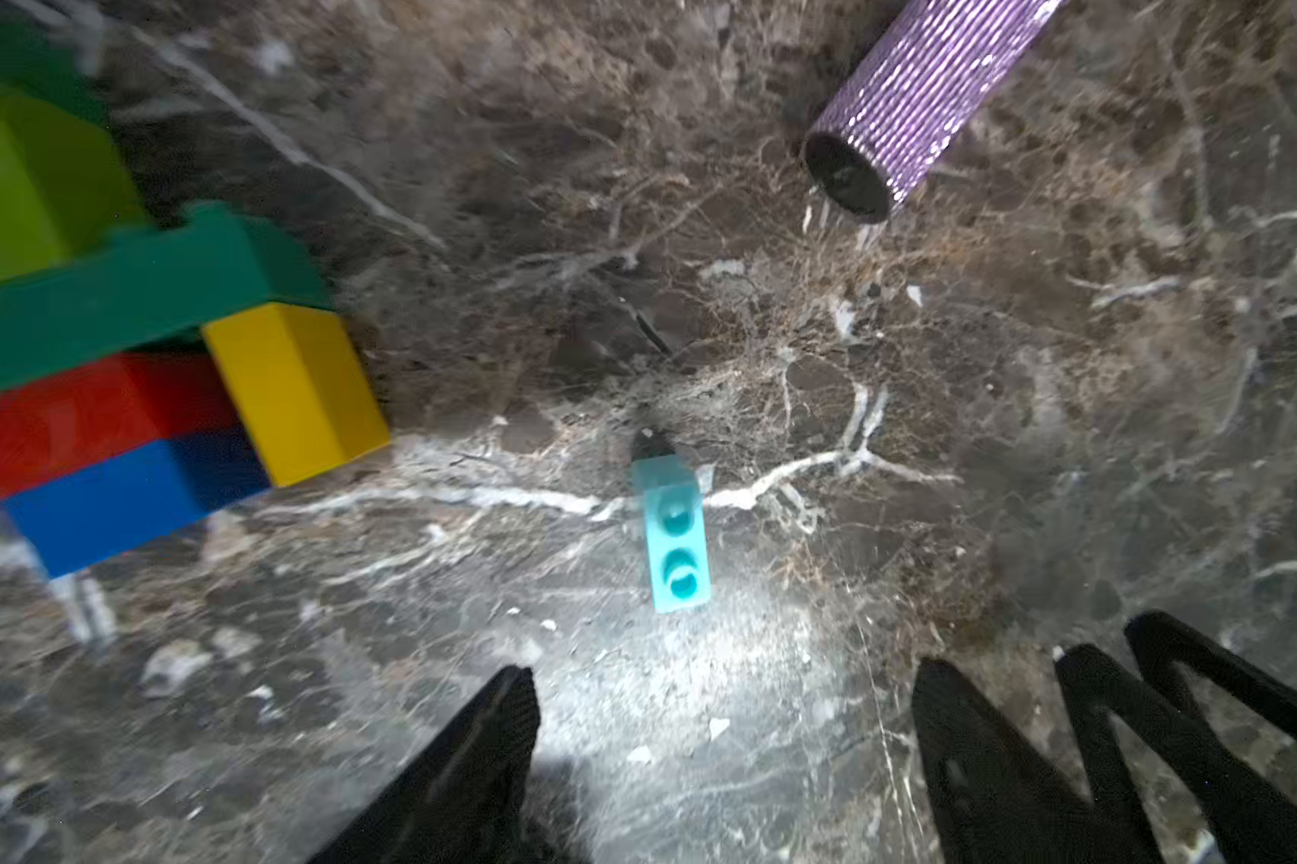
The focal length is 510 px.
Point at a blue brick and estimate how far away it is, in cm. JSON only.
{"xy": [149, 491], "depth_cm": 11.4}
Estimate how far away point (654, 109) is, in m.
0.167
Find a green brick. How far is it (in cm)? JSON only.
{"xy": [164, 282], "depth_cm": 11.3}
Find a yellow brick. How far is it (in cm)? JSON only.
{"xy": [281, 348], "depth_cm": 11.9}
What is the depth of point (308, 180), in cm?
14.6
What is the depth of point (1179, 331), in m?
0.226
